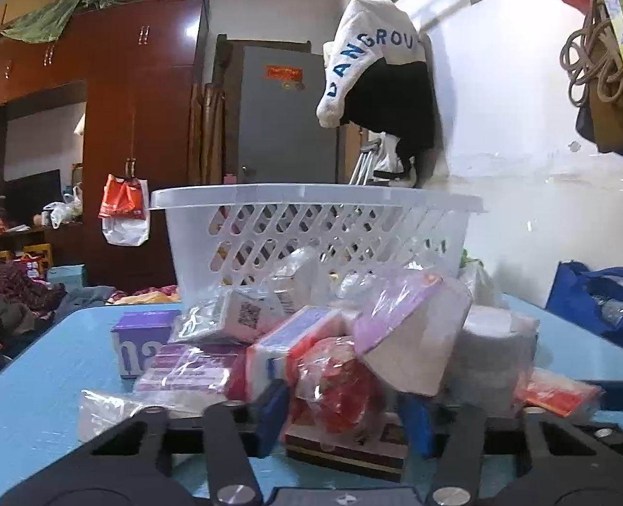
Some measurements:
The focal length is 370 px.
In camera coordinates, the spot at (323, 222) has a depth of 26.9 centimeters.
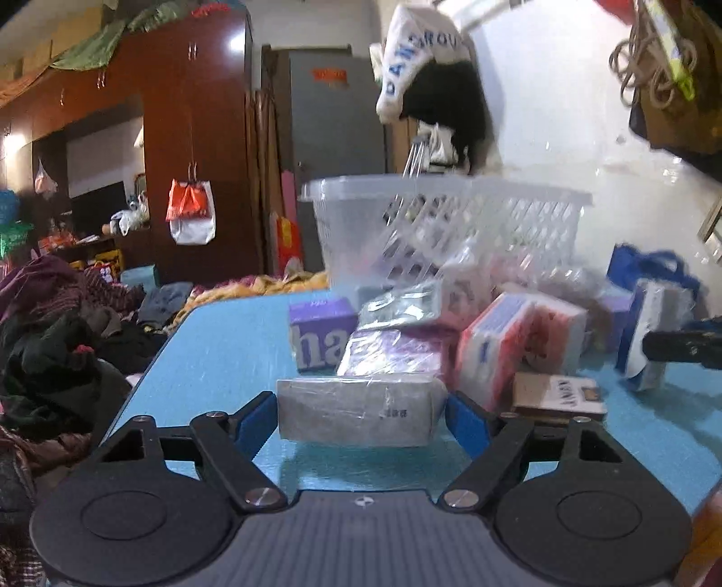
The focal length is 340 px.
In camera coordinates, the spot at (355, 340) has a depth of 20.5 centimeters.
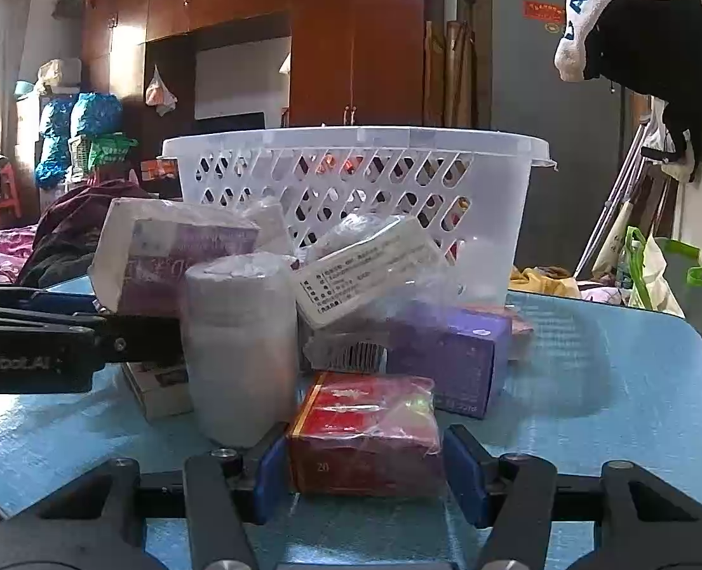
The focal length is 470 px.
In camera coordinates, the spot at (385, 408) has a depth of 13.7 centimeters.
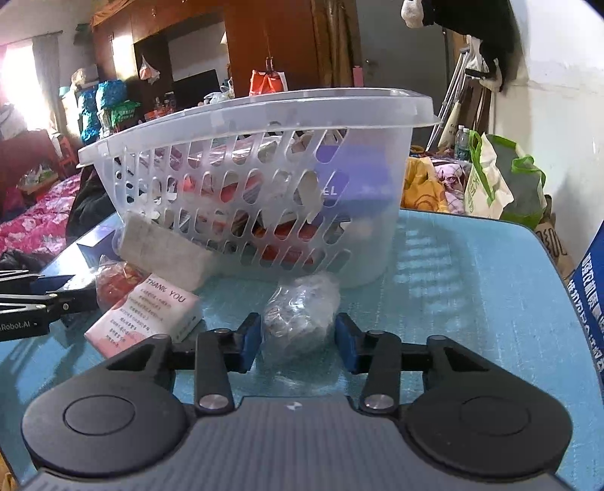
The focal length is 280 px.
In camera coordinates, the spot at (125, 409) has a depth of 4.5 centimeters.
